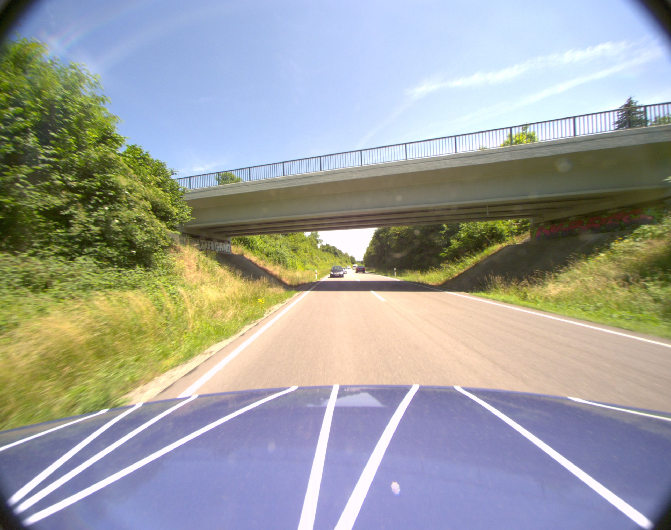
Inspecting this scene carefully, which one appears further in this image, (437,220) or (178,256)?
(437,220)

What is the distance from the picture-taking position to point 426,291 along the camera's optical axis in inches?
554

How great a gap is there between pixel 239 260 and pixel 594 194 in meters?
25.6

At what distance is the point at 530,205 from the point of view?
1429cm

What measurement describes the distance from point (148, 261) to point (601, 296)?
16.7 meters

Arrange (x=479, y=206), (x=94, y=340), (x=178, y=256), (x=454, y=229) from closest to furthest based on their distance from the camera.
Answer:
(x=94, y=340)
(x=178, y=256)
(x=479, y=206)
(x=454, y=229)

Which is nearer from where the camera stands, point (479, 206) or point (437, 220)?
point (479, 206)

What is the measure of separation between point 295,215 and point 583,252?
1643 cm

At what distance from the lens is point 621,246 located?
969 cm

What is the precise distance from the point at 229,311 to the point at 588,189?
1737 centimetres

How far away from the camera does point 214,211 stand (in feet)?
58.5

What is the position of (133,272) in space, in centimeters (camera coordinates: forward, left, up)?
(933, 805, -18)

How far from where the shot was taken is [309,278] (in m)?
26.5

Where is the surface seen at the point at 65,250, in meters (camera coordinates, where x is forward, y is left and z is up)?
(7.84, 9.02, 0.56)

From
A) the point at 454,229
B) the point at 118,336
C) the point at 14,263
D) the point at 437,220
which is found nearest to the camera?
the point at 118,336

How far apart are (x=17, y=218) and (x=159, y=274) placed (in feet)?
14.5

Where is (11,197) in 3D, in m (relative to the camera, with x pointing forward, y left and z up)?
(6.35, 8.76, 1.89)

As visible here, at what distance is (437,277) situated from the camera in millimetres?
22873

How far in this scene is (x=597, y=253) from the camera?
1111 centimetres

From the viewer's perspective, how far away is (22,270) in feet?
19.4

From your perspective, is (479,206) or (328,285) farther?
(328,285)

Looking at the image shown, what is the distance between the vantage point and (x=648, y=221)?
1168 cm

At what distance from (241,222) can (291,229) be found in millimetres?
4814
